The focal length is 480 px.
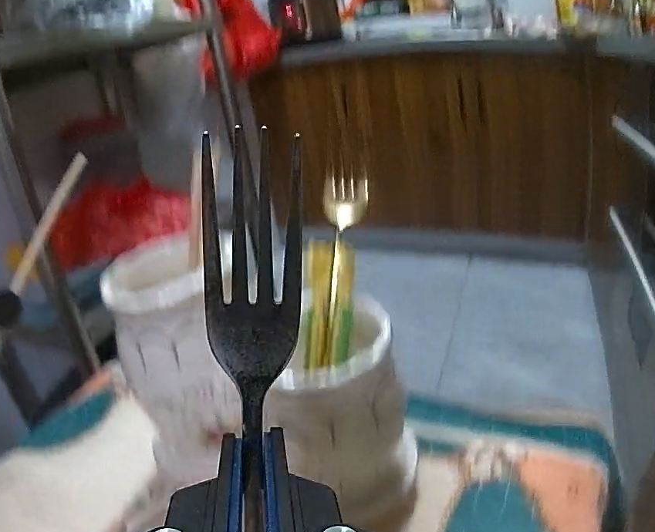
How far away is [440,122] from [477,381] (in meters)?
0.865

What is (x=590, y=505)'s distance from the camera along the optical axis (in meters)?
0.241

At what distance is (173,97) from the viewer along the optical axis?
1.091m

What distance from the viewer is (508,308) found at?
1.395 metres

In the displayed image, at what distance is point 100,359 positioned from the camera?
2.258 feet

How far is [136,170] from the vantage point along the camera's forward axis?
992mm

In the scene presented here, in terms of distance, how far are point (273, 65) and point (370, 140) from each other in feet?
1.417

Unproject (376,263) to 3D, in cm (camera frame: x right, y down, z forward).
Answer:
(18.2, -1.2, 174.6)

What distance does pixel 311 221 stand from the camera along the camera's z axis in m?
1.890

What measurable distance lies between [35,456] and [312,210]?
5.236 feet

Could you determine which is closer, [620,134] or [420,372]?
[620,134]

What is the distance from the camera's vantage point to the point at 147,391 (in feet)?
0.806

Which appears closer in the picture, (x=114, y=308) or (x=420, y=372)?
(x=114, y=308)

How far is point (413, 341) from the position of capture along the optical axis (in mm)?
1309

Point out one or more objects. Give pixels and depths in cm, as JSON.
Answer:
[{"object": "black fork", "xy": [252, 316], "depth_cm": 12.5}]

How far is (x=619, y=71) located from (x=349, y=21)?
1.408 m

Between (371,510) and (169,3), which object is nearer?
(371,510)

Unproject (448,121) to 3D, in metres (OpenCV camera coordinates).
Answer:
(0.415, -0.491, 1.522)
